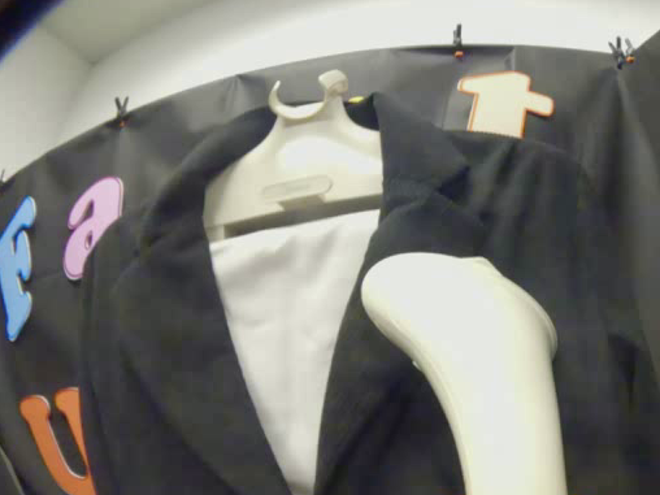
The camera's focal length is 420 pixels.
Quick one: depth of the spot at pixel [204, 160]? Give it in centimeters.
29.7 centimeters
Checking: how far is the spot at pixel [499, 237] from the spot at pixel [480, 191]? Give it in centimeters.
3.6 centimeters
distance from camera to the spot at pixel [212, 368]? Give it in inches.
8.8 inches
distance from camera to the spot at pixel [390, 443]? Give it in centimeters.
18.6 centimeters
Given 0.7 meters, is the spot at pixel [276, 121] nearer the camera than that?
Yes
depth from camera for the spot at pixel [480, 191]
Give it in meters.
0.230 meters
